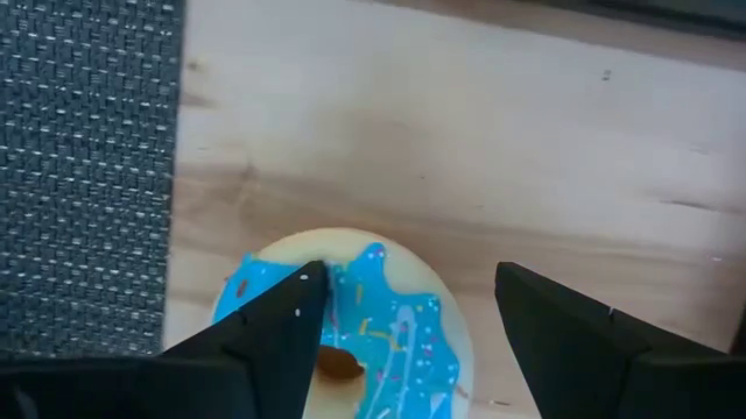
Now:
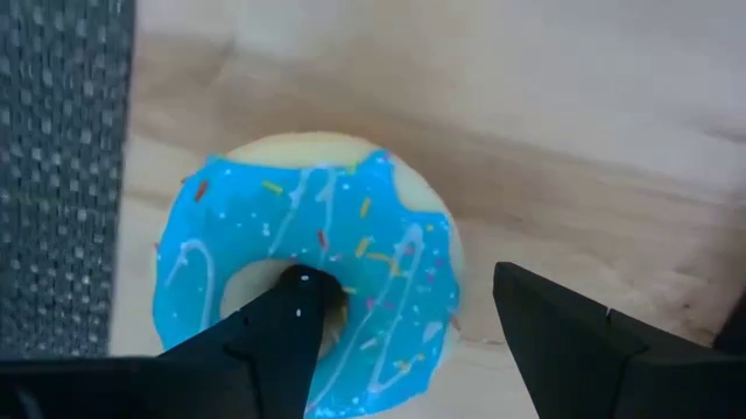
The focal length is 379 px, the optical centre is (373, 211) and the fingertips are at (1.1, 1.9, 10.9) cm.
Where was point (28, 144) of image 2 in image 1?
[93, 260]
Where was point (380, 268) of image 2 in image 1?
[382, 344]
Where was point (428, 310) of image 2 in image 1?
[430, 382]
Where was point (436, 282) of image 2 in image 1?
[434, 356]
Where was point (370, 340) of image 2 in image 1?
[384, 410]
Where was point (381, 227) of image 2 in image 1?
[377, 309]
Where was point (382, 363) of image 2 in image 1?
out of view
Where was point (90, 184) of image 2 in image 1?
[141, 288]
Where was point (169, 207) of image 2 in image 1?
[215, 302]
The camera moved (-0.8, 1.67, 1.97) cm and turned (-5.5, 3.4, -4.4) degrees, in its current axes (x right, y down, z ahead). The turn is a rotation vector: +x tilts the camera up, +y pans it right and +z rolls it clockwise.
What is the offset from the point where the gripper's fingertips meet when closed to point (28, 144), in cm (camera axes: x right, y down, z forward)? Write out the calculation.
In image 1: (93, 260)
Lens distortion: small
Corrected for the turn = (93, 260) rotated by (5.5, -3.4, 4.4) degrees = (57, 201)
Shift in y = 201 − 144 = 57 px
Pixels from centre = 201 − 211 = -10 px
Depth = (focal length × move down − pixels from centre × move ahead) ÷ shift = (379 × 1.67 − (-10) × 1.97) ÷ 57 = (632.93 − (-19.7)) ÷ 57 = 652.63 ÷ 57 = 11.4 cm
Right of the camera = (x − centre x) × depth ÷ focal length = (28 − 373) × 11.4 ÷ 379 = -10.4 cm
Down from the camera = (y − centre y) × depth ÷ focal length = (144 − 211) × 11.4 ÷ 379 = -2.0 cm
From the fingertips = (right, down, depth) − fingertips = (-10.4, -2.0, 11.4) − (1.1, 1.9, 10.9) = (-11.5, -3.9, 0.5) cm
Between the fingers? no
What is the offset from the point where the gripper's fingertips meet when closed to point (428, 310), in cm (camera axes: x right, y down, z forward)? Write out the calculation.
In image 1: (430, 382)
Lens distortion: small
Corrected for the turn = (430, 382) rotated by (5.5, -3.4, 4.4) degrees = (394, 342)
Shift in x = 394 − 428 = -34 px
Pixels from centre = 394 − 373 = 21 px
Depth = (focal length × move right − pixels from centre × move ahead) ÷ shift = (379 × (-0.8) − 21 × 1.97) ÷ (-34) = (-303.2 − 41.37) ÷ (-34) = -344.57 ÷ (-34) = 10.1 cm
Right of the camera = (x − centre x) × depth ÷ focal length = (428 − 373) × 10.1 ÷ 379 = 1.5 cm
Down from the camera = (y − centre y) × depth ÷ focal length = (310 − 211) × 10.1 ÷ 379 = 2.6 cm
From the fingertips = (right, down, depth) − fingertips = (1.5, 2.6, 10.1) − (1.1, 1.9, 10.9) = (0.4, 0.7, -0.8) cm
Between the fingers? yes
